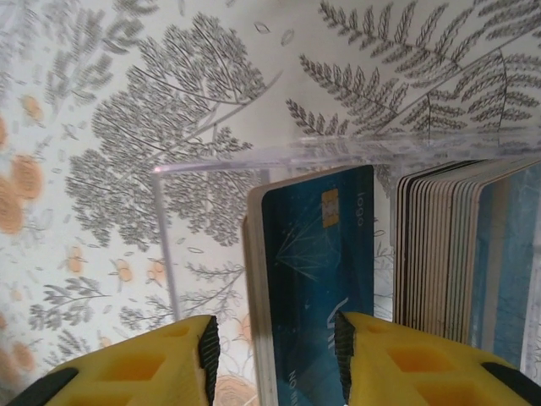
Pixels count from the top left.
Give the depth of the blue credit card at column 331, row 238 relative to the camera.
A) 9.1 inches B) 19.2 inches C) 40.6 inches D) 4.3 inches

D)

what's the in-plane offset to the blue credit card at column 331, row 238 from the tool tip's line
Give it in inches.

right 0.7 inches / up 0.6 inches

